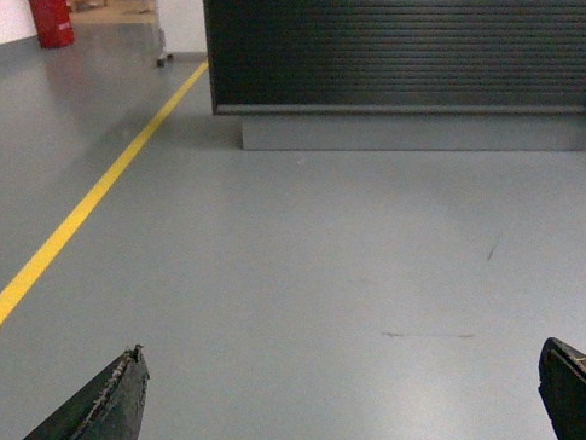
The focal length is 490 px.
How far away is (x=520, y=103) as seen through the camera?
1.727 metres

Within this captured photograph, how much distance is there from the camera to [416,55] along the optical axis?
1.664 metres

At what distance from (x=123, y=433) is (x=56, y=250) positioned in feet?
4.189

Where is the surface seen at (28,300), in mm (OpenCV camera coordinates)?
(-580, 177, 1052)

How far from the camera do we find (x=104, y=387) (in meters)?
0.083

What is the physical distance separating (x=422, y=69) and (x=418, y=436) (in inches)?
51.07

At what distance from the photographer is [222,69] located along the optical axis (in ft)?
5.590

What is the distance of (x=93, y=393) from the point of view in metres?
0.082

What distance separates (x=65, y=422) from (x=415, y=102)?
1780 millimetres

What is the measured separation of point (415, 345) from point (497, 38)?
119.2 cm

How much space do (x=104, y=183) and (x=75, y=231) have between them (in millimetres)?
335

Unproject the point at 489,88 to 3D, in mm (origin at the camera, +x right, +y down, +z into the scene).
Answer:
(686, -457, 1707)

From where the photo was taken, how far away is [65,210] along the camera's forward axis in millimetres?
1430

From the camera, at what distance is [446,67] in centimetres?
168.0

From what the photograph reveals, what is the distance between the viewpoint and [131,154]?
184.9 cm

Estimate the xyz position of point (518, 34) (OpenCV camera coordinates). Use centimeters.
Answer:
(74.9, -61.5, 162.9)

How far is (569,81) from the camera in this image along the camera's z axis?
5.544ft
